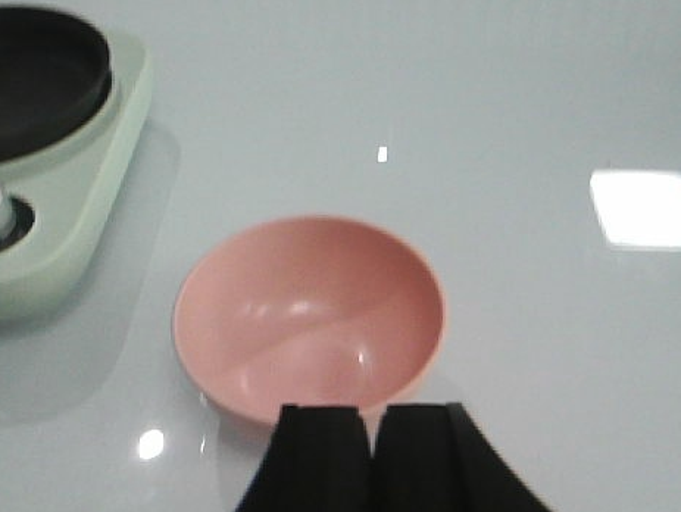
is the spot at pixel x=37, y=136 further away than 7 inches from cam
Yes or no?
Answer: Yes
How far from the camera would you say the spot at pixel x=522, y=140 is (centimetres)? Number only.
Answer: 56.9
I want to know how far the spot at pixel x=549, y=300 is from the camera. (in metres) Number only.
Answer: 0.445
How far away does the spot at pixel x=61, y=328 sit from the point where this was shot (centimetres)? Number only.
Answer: 42.8
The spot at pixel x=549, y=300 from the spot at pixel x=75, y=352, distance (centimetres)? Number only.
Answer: 28.2
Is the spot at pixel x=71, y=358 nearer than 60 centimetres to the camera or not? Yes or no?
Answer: Yes
